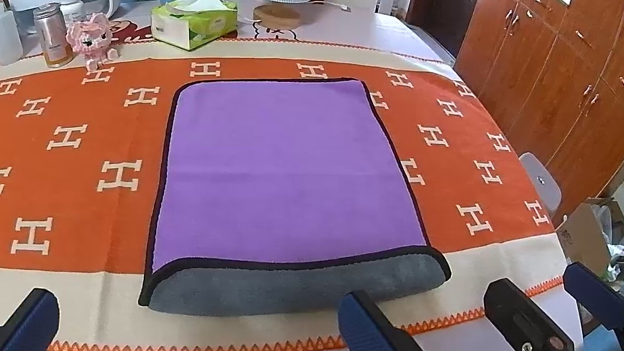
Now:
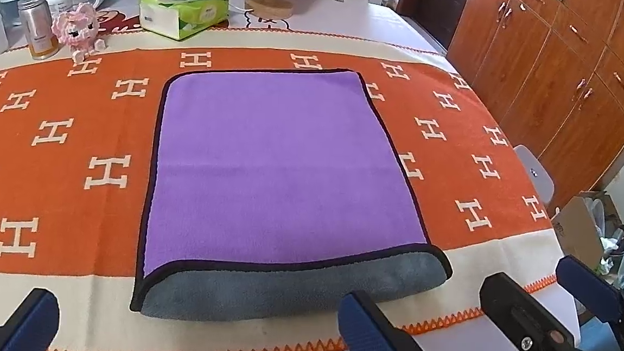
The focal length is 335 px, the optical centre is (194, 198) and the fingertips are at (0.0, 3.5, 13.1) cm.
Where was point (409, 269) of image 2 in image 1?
[408, 271]
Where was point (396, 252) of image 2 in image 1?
[396, 254]
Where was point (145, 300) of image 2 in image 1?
[152, 295]
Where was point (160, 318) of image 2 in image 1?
[168, 313]
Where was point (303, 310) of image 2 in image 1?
[305, 308]
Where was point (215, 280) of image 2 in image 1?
[220, 278]
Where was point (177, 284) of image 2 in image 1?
[184, 280]
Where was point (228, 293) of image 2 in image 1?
[233, 290]
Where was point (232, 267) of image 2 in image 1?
[236, 266]
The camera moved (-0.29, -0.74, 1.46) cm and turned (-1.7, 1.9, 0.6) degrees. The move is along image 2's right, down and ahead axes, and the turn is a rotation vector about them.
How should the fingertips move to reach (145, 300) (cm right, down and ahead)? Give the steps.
In image 1: (152, 295)
Lens distortion: small
Corrected for the turn = (152, 295) rotated by (1.7, -1.9, -0.6) degrees = (142, 285)
Parallax in y = 285 - 300 = -15 px
Pixels from centre = 285 - 198 = 87 px
Depth = (focal length * move down - pixels from centre * move ahead) / parallax = (335 * (-0.74) - 87 * 1.46) / (-15) = (-247.9 - 127.02) / (-15) = -374.92 / (-15) = 25.0 cm
Right of the camera ≈ -3.9 cm
Down from the camera ≈ 7.9 cm
From the fingertips = (right, down, depth) - fingertips = (-3.9, 7.9, 25.0) - (0.0, 3.5, 13.1) = (-3.9, 4.4, 11.9) cm
Between the fingers? no
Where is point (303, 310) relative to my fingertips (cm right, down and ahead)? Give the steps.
In image 1: (305, 308)
Lens distortion: small
Corrected for the turn = (305, 308) rotated by (1.7, -1.9, -0.6) degrees = (293, 295)
Parallax in y = 295 - 310 = -15 px
Pixels from centre = 295 - 198 = 97 px
Depth = (focal length * move down - pixels from centre * move ahead) / parallax = (335 * (-0.74) - 97 * 1.46) / (-15) = (-247.9 - 141.62) / (-15) = -389.52 / (-15) = 26.0 cm
Right of the camera ≈ 9.1 cm
Down from the camera ≈ 9.4 cm
From the fingertips = (right, down, depth) - fingertips = (9.1, 9.4, 26.0) - (0.0, 3.5, 13.1) = (9.1, 5.9, 12.9) cm
Between the fingers? no
